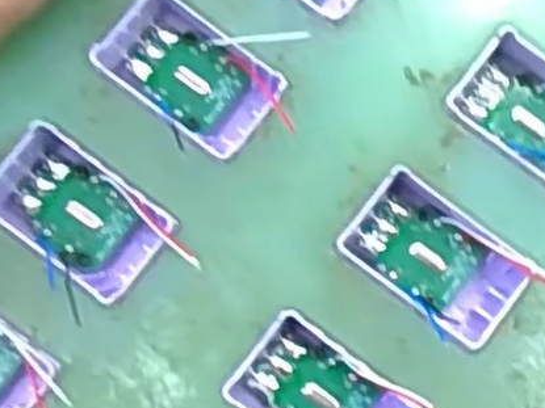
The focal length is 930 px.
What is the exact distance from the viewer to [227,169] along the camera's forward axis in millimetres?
168

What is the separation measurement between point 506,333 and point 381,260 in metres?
0.03

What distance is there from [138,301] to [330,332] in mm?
34

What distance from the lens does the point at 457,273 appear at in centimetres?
16.8

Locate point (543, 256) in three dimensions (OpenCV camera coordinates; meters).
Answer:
(0.048, 0.009, 0.159)

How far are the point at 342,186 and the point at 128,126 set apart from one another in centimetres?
4.0

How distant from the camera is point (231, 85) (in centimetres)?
17.8

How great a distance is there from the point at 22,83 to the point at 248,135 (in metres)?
0.04

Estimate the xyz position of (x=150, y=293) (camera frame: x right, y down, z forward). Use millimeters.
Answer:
(-21, 16, 165)

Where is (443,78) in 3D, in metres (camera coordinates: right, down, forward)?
(0.031, -0.023, 0.166)

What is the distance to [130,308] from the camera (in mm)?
165

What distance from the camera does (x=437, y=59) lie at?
16.7cm

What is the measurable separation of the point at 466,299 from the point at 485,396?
0.02m

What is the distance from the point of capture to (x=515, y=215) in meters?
0.16

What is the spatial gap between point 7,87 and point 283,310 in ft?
0.21

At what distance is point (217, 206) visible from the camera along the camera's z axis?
16.7 centimetres

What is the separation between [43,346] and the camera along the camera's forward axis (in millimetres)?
165

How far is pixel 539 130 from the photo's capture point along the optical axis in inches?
6.73
